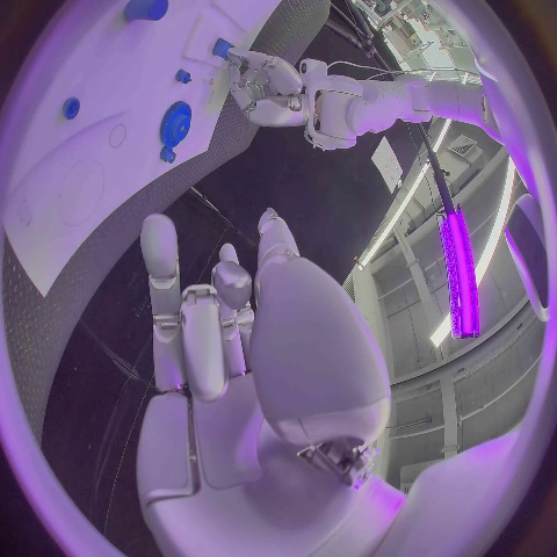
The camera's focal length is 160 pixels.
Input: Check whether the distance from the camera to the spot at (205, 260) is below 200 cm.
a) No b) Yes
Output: b) Yes
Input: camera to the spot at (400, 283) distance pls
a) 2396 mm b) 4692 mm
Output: a) 2396 mm
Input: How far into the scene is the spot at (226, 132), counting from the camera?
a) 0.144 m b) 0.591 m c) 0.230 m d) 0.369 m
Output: d) 0.369 m
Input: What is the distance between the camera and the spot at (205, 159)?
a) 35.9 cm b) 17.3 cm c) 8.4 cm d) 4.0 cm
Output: a) 35.9 cm
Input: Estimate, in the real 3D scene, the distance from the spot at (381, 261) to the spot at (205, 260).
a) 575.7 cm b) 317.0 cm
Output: b) 317.0 cm
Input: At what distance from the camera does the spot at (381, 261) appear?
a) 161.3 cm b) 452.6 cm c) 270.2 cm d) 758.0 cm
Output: c) 270.2 cm
